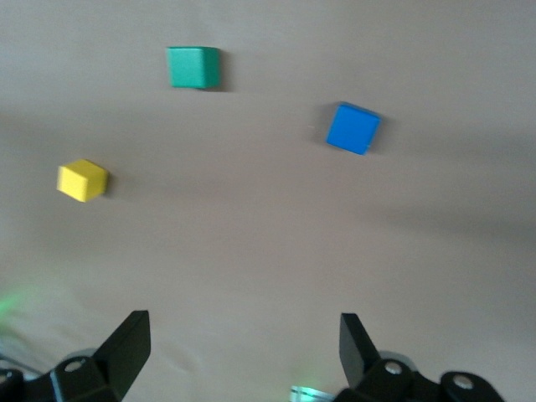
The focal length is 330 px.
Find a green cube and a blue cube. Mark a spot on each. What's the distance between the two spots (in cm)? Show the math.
Green cube: pixel (194, 64), depth ~ 40.6 cm
Blue cube: pixel (354, 125), depth ~ 39.0 cm
Gap in the image plane ~ 21.3 cm
Depth gap = 40.6 - 39.0 = 1.6 cm
Straight-line distance = sqrt(gap in the image plane**2 + depth gap**2) = sqrt(21.3**2 + 1.6**2) = 21.4 cm
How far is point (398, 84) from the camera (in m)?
0.399
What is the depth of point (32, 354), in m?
0.887
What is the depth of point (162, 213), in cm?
57.6
